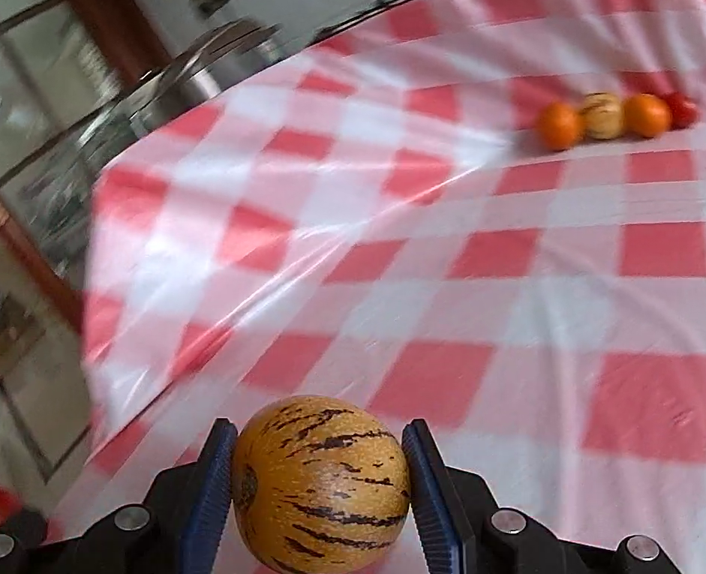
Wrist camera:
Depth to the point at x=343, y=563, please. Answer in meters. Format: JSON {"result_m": 0.090}
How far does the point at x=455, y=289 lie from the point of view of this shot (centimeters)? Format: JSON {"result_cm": 29.2}
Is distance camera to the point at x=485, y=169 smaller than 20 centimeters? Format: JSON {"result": false}
